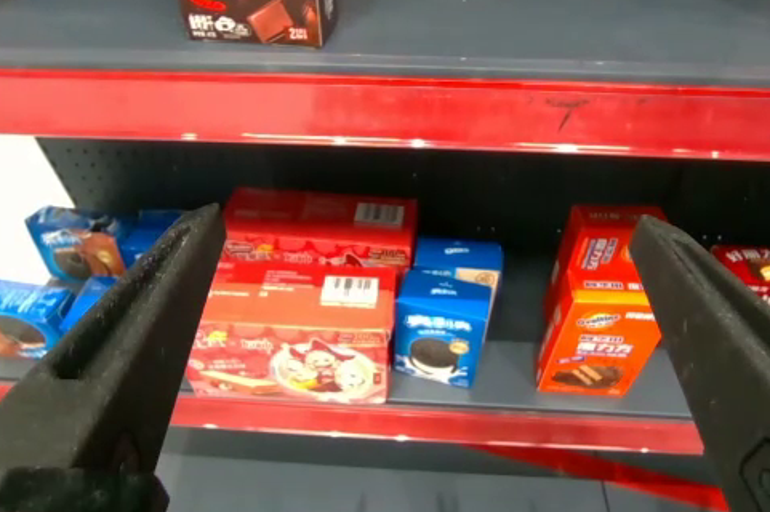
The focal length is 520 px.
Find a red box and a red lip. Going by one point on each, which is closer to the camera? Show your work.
Red box: at (300, 309), depth ≈ 53.0 cm
Red lip: at (402, 108), depth ≈ 31.2 cm
Depths: 31.2 < 53.0
Closer to the camera: red lip
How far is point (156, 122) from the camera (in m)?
0.324
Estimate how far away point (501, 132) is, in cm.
31.5
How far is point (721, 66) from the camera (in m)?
0.318
